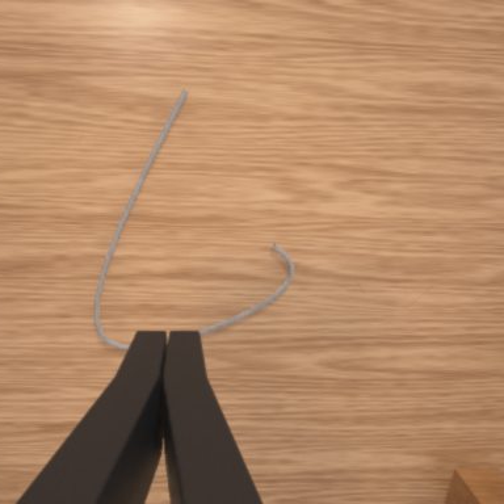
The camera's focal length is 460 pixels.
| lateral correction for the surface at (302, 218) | right |
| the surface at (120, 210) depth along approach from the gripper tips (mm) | 153 |
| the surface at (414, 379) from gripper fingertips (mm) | 249 |
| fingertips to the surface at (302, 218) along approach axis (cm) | 15.8 |
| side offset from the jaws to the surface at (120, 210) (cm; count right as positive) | -4.0 |
